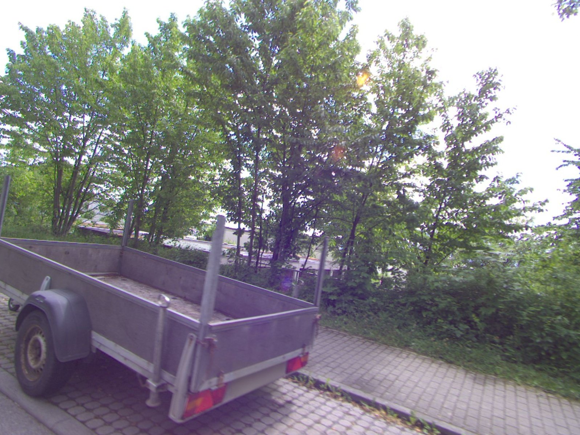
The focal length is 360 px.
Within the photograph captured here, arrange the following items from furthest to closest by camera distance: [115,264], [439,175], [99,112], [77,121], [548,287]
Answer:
[77,121]
[99,112]
[439,175]
[548,287]
[115,264]

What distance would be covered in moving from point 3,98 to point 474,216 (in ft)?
42.4

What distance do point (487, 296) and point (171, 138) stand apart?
7.55 meters

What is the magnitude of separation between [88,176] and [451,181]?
11672 millimetres

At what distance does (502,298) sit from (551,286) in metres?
0.69

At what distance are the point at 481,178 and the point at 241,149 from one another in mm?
5405

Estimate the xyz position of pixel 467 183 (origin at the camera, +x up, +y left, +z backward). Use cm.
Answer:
(76, -416, -830)

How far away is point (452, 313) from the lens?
558 centimetres

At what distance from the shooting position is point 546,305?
5319 millimetres

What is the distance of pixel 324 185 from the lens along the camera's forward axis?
21.4ft

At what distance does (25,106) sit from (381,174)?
36.8 feet

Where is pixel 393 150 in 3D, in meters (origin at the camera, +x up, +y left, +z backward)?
(1.21, -1.94, -6.71)

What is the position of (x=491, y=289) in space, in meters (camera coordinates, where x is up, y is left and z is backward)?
(-1.07, -3.09, -5.39)

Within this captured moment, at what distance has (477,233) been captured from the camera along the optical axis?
294 inches

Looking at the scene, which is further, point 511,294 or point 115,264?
point 511,294

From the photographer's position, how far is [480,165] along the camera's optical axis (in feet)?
24.0

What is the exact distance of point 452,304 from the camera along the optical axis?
553 cm

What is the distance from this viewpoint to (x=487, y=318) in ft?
17.8

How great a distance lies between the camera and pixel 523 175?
329 inches

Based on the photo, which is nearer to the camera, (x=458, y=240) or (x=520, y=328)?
(x=520, y=328)

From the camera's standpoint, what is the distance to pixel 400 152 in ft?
21.8

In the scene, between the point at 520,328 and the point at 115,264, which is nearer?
the point at 115,264

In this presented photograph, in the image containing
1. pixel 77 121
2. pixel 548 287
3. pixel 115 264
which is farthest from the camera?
pixel 77 121
